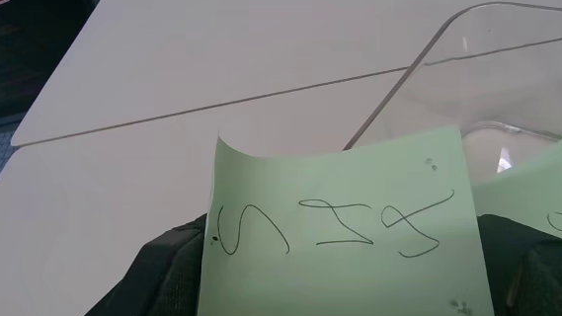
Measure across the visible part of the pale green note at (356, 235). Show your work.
True span ≈ 5.8 cm
Endpoints: (206, 241), (477, 231)
Apparent span = √((477 - 206)² + (241 - 231)²) = 271 px
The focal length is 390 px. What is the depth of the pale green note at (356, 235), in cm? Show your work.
Depth = focal length × true span / apparent span = 390 × 5.8 / 271 = 8.3 cm
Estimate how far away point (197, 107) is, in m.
0.254
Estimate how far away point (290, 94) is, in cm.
22.9
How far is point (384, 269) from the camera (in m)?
0.082
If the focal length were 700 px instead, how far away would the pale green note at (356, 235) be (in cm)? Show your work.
Depth = focal length × true span / apparent span = 700 × 5.8 / 271 = 15.0 cm
